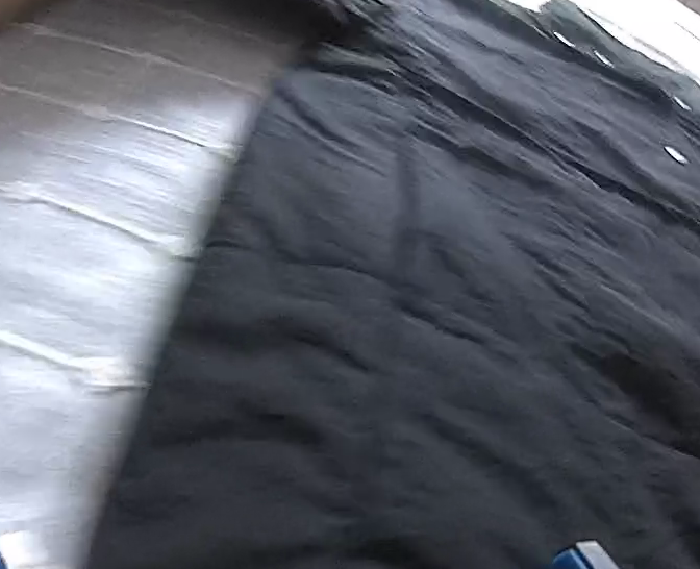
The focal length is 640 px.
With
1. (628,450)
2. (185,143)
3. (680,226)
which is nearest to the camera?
(628,450)

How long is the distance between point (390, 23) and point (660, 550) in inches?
14.79

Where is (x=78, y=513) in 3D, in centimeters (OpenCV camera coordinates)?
(-8.2, 6.8, 17.6)

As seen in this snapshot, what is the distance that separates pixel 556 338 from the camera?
26.9 centimetres

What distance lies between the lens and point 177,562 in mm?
152

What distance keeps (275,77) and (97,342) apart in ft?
0.719

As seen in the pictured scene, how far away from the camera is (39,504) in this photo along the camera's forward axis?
17.3 centimetres

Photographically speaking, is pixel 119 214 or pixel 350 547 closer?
pixel 350 547

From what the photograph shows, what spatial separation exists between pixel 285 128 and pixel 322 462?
18.2 cm

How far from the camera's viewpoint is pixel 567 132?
0.432 m

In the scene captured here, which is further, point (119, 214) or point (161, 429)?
point (119, 214)

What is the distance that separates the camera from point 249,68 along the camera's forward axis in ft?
1.232

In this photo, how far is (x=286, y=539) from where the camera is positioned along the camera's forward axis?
165mm

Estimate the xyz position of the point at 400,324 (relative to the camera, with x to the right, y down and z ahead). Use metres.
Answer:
(0.019, 0.014, 0.238)

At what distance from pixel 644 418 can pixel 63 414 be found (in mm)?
232

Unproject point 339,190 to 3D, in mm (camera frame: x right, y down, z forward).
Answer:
(-4, -42, 286)

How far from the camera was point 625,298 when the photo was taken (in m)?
0.311

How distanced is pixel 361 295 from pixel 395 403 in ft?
0.159

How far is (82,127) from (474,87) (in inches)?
10.06

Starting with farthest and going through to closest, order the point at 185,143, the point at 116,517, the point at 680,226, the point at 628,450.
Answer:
the point at 680,226 → the point at 185,143 → the point at 628,450 → the point at 116,517

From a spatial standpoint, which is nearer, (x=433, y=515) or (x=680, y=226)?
(x=433, y=515)

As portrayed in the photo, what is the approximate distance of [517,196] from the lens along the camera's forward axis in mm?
341

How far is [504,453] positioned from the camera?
21.3 centimetres
